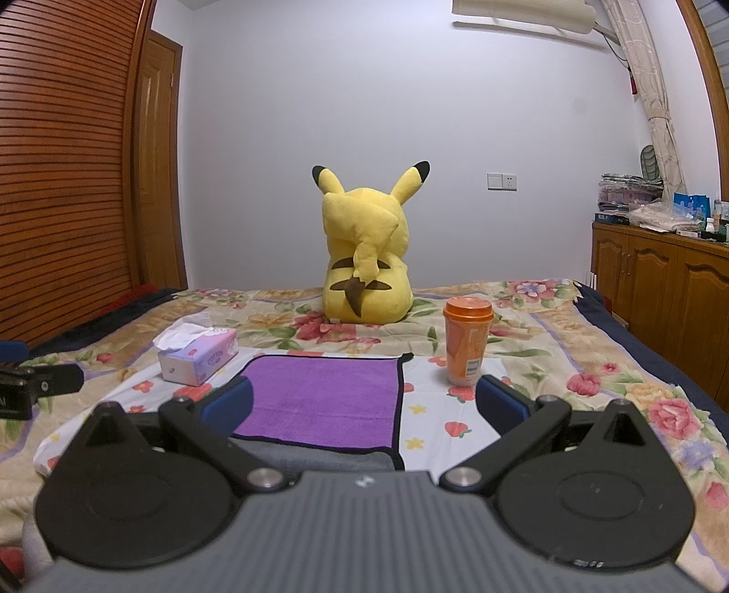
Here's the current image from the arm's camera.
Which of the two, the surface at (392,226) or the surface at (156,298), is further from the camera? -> the surface at (156,298)
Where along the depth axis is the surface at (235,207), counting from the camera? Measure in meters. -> 1.89 meters
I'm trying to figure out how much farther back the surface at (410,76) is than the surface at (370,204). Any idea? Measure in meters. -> 0.76 meters
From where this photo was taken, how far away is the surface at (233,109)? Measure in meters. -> 1.72 meters
